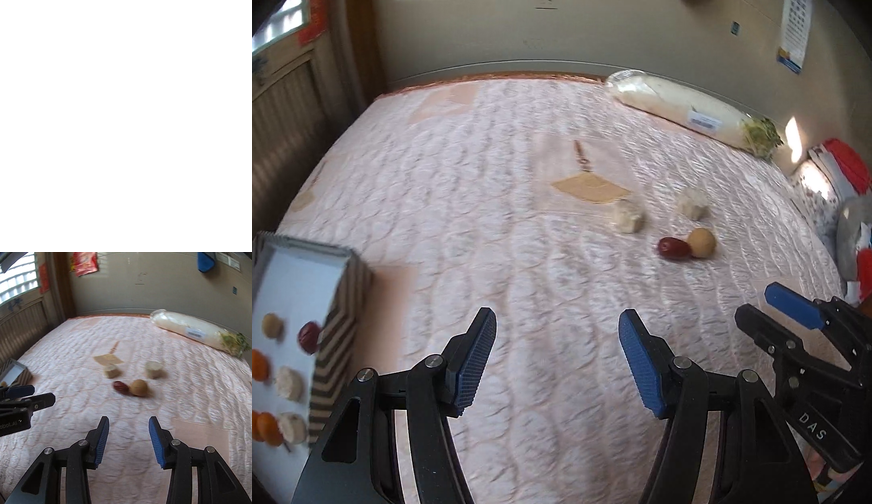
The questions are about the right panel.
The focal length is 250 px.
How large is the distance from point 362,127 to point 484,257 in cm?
39.3

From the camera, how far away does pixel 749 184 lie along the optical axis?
0.281 meters

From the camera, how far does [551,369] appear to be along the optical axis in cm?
14.1

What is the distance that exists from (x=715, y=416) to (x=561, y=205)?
0.709ft

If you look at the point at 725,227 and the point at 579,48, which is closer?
the point at 725,227

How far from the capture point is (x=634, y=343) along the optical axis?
0.095 meters

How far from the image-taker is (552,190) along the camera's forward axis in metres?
0.225

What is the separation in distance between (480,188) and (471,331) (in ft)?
0.520

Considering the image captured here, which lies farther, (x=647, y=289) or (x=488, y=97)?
(x=488, y=97)

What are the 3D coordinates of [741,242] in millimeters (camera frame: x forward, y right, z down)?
(217, 193, -10)

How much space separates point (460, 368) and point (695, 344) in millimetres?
161

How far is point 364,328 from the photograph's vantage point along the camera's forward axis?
0.134m

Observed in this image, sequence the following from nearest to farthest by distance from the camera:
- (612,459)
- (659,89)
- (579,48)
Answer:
(612,459), (659,89), (579,48)

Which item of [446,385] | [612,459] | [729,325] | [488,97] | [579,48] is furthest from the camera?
[579,48]

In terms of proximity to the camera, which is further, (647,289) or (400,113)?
(400,113)

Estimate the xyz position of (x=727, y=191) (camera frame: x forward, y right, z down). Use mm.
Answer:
(263, 215, -79)

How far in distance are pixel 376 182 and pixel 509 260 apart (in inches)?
7.75

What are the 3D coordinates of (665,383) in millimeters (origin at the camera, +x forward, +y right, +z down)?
(68, 34, 43)

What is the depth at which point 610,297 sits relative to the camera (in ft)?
0.563

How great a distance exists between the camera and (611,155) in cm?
26.8

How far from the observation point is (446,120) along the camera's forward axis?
291mm

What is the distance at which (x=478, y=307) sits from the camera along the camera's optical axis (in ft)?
0.517

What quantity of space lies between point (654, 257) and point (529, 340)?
0.119 m
